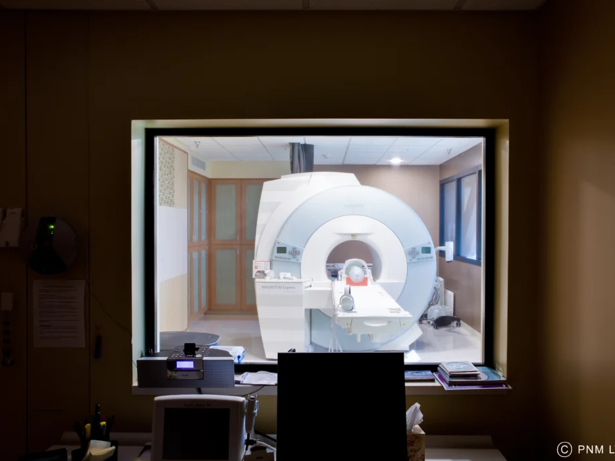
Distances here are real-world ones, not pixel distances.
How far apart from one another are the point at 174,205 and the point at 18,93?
772 millimetres

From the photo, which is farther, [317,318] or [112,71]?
[317,318]

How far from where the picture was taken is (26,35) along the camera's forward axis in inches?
68.4

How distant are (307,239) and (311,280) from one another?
0.23 meters

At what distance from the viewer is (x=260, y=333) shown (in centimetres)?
220

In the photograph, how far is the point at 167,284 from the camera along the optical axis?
2.01 m

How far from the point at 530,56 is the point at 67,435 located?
249cm

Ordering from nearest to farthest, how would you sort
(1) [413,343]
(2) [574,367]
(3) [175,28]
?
(2) [574,367] < (3) [175,28] < (1) [413,343]

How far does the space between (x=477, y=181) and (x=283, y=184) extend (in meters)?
0.98

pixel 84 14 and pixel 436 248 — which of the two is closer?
pixel 84 14

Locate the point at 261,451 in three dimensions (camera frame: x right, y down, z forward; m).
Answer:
(-0.16, 0.76, 1.40)

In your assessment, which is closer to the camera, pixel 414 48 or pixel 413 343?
pixel 414 48

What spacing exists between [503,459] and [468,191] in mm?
1148

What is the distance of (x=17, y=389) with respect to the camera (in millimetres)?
1774

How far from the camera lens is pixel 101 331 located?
1762 millimetres

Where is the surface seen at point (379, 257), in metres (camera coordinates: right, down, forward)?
(0.40, 0.15, 2.24)

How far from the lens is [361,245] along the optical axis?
7.34 feet

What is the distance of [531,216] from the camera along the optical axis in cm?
167

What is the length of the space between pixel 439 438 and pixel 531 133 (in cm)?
131

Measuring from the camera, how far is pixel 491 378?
1693 mm

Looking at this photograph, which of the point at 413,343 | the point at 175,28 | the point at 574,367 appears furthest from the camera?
the point at 413,343

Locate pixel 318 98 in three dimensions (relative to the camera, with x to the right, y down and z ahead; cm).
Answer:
(5, -54, 168)

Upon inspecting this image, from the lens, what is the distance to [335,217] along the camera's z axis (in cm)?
224
